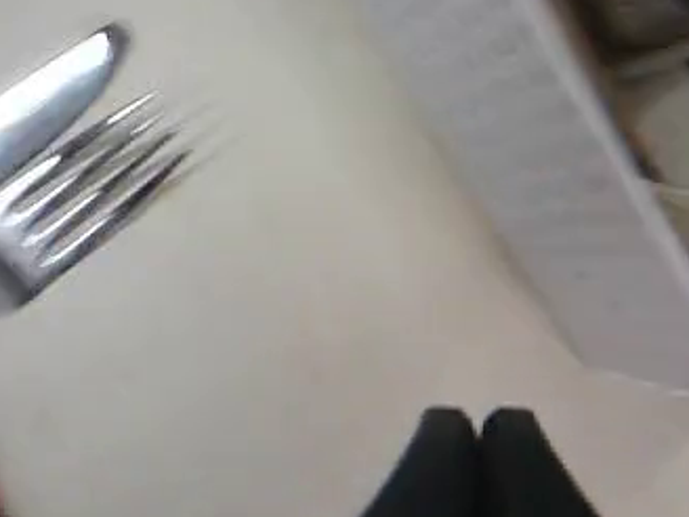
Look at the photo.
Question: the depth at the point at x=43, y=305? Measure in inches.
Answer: 10.8 in, roughly.

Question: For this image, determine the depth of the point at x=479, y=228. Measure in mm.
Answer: That's 309 mm.

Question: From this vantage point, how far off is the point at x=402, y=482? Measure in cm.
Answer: Approximately 9.7 cm.

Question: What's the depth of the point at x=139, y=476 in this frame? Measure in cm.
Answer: Depth: 27.9 cm.

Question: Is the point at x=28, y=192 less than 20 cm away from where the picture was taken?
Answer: Nope.

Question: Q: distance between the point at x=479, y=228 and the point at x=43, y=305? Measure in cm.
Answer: I'd say 12.4 cm.

